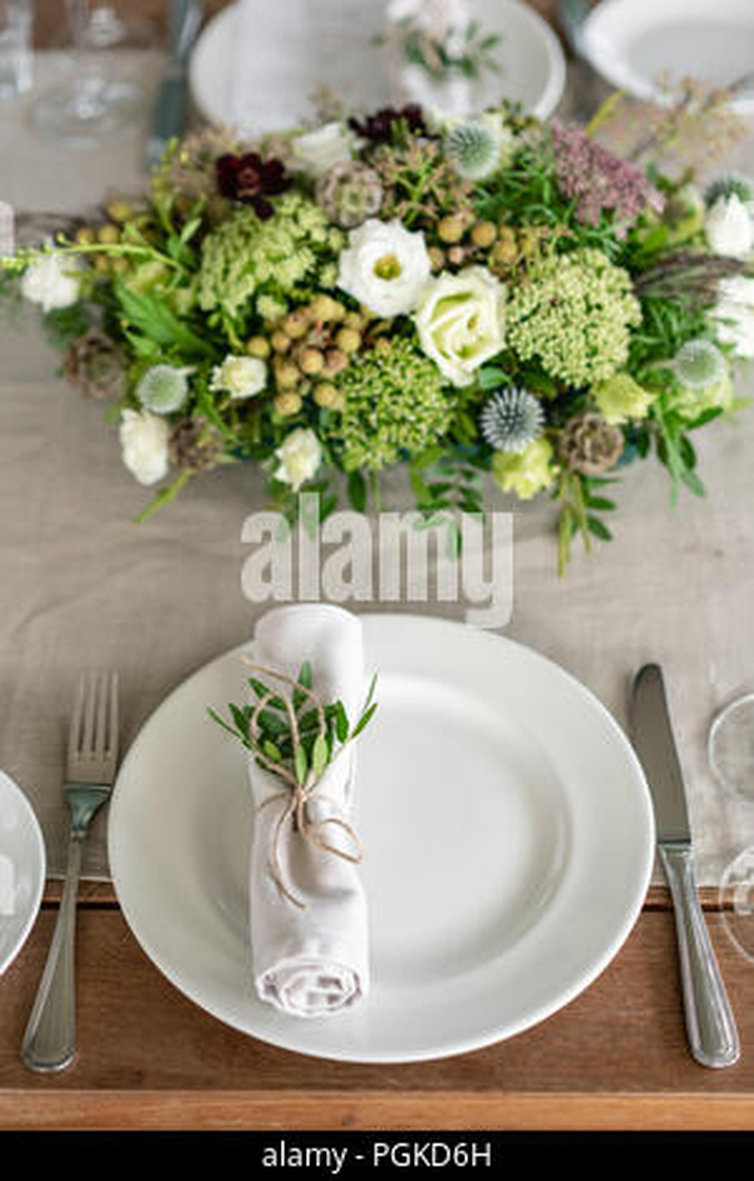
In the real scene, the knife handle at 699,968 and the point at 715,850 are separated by 0.073 metres, point to point.
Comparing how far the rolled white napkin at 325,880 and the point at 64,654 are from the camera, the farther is the point at 64,654.
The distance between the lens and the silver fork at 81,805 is 0.918 metres.
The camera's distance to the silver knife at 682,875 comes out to 0.885 metres.
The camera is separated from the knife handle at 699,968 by 0.856 metres.
